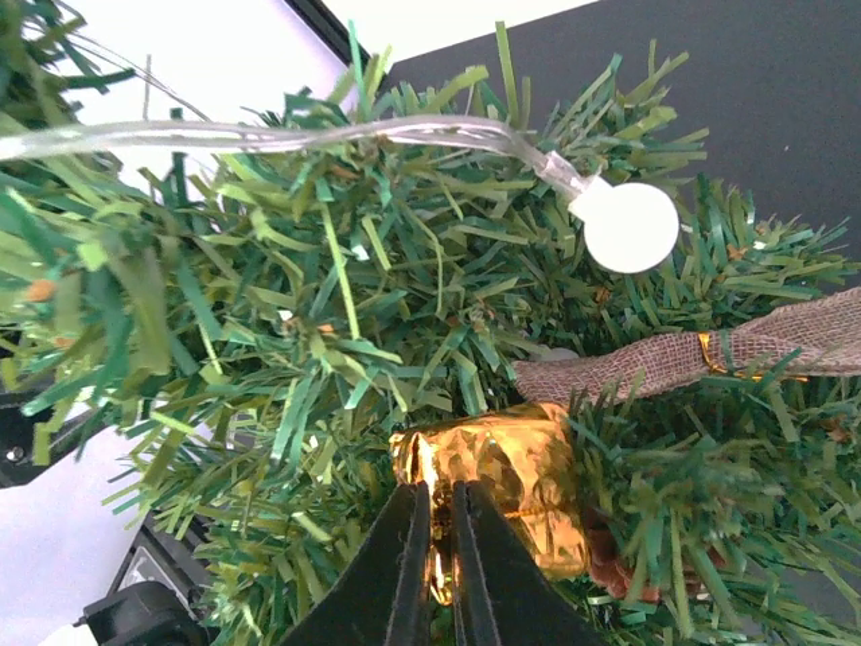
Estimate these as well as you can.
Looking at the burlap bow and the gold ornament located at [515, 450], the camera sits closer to the gold ornament.
